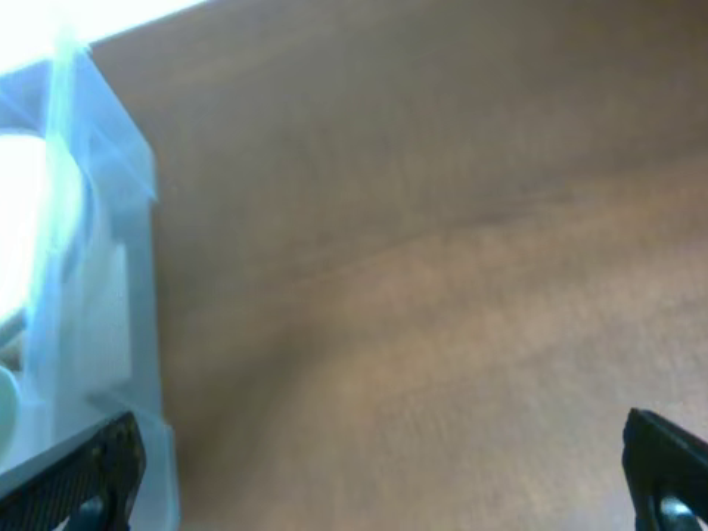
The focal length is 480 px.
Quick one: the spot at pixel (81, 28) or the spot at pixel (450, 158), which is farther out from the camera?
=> The spot at pixel (81, 28)
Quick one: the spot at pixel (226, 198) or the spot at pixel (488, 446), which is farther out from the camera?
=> The spot at pixel (226, 198)
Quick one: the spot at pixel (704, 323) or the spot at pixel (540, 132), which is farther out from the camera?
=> The spot at pixel (540, 132)
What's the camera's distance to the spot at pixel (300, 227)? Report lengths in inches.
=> ~15.0 inches
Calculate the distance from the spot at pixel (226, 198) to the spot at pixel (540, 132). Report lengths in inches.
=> ~10.5 inches
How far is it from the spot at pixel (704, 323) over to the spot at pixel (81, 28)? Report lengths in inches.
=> ~26.9 inches
